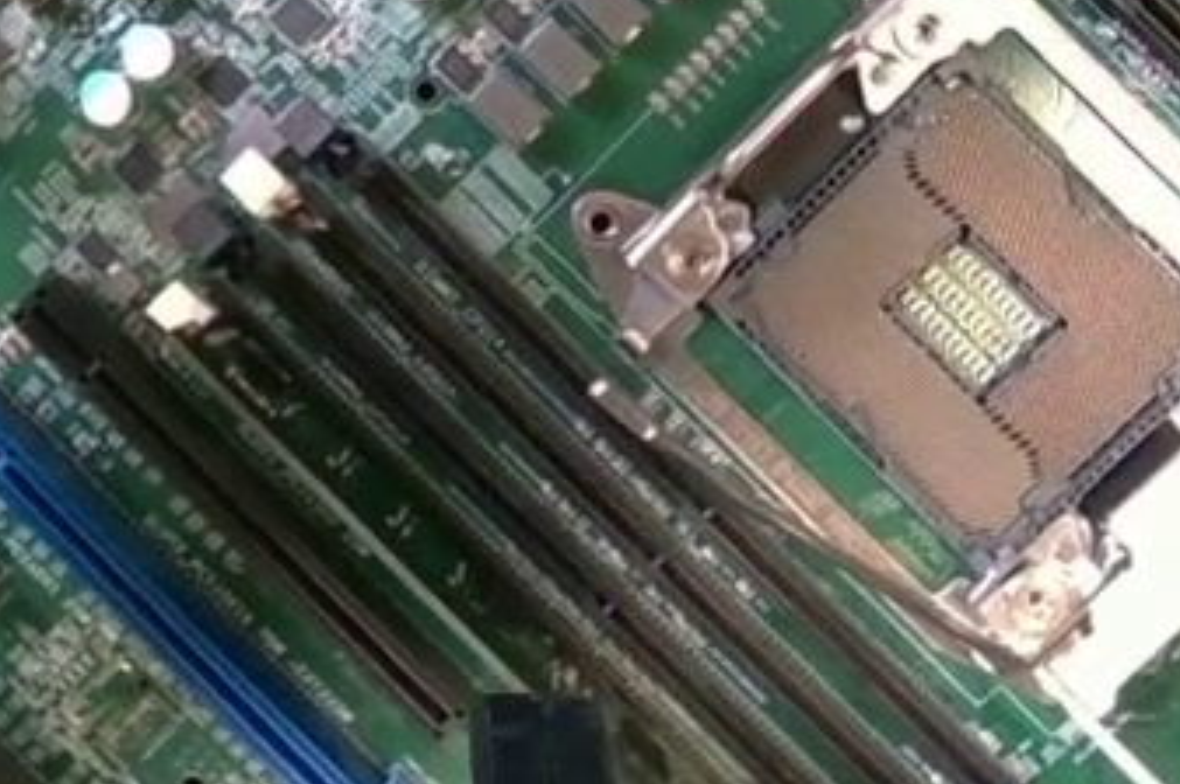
- the square processor socket width (real): 2 inches.
